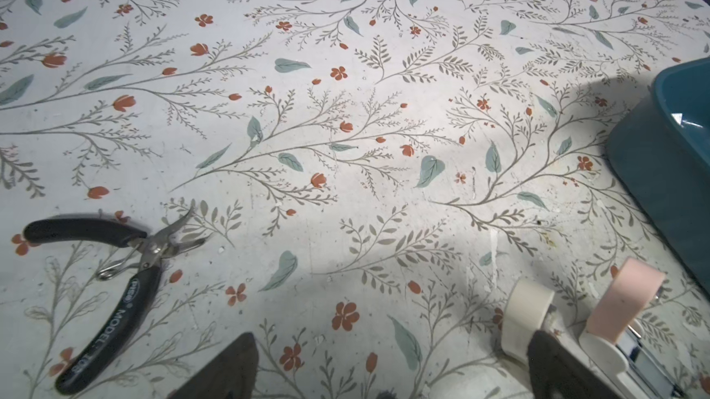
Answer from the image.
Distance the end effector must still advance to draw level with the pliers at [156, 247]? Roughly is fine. Around 7 cm to go.
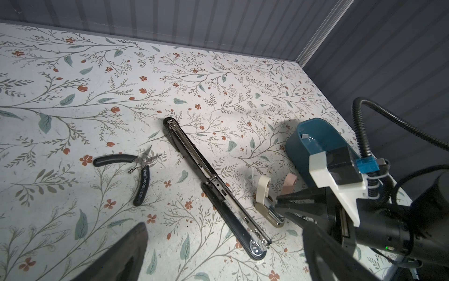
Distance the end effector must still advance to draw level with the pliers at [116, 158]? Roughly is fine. Around 16 cm to go.
